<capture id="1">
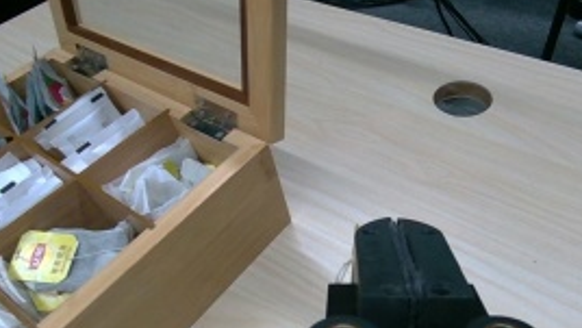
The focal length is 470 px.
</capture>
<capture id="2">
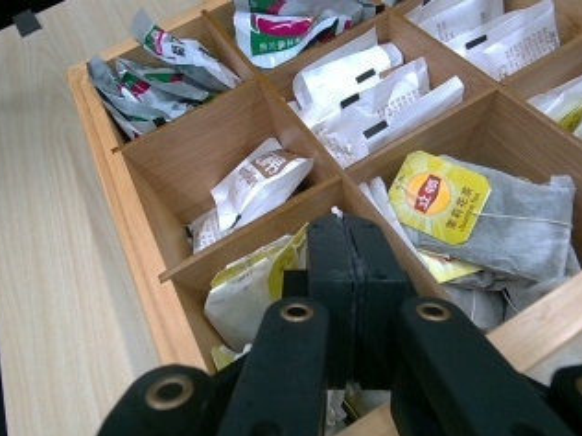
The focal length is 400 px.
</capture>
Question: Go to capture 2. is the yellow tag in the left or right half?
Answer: right

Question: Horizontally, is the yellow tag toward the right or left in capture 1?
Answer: left

